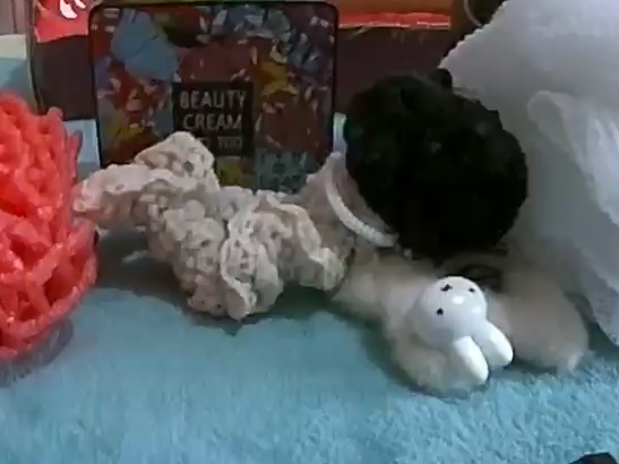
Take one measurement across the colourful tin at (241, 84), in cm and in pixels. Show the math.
Physical size ≈ 6.7 cm
Endpoints: (92, 78), (337, 88)
Size in pixels = √((337 - 92)² + (88 - 78)²) = 245 px
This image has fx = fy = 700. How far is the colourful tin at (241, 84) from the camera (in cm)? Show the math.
Distance from the camera = focal length × physical size / size in pixels = 700 × 6.7 / 245 = 19.1 cm
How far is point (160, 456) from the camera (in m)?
0.12
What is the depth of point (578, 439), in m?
0.12
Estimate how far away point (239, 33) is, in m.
0.18
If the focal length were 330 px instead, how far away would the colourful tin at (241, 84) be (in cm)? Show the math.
Distance from the camera = focal length × physical size / size in pixels = 330 × 6.7 / 245 = 9.0 cm
